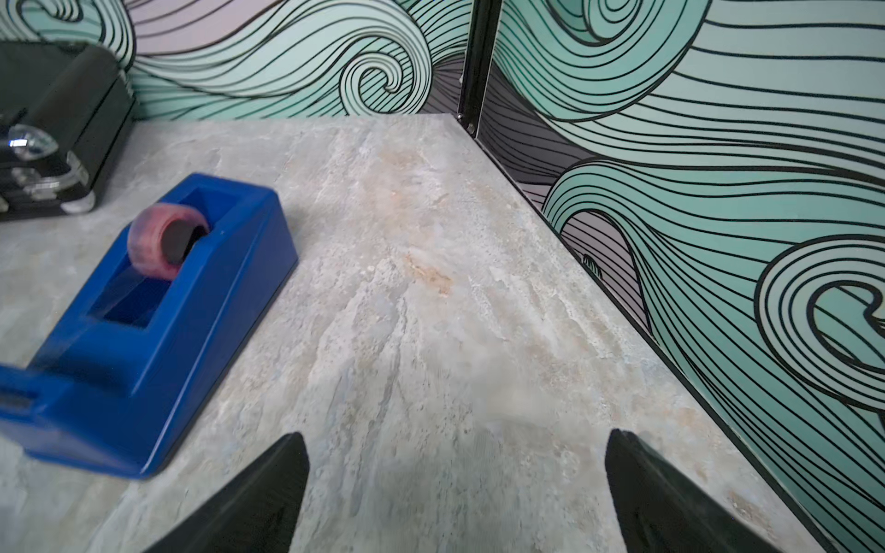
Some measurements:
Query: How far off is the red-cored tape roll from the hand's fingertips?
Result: 18.7 centimetres
